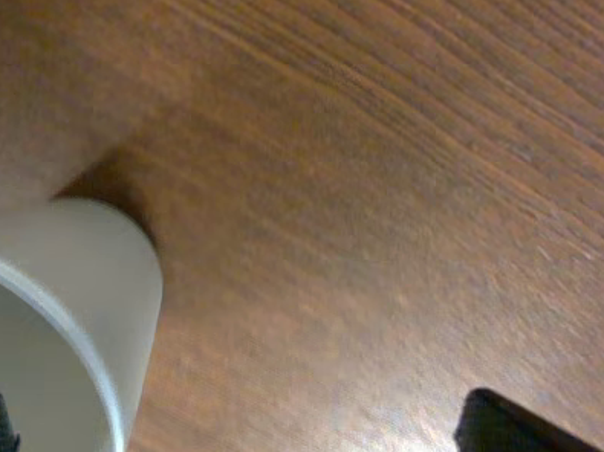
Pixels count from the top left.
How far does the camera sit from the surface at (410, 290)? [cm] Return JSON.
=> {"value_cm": 17.7}
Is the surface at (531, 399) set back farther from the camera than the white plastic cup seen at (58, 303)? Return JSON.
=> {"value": true}
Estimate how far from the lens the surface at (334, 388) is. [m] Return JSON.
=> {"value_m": 0.185}
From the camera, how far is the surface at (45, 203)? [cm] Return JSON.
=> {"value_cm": 15.6}
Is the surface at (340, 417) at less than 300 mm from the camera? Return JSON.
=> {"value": true}
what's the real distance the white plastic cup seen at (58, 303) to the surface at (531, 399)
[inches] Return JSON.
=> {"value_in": 6.7}
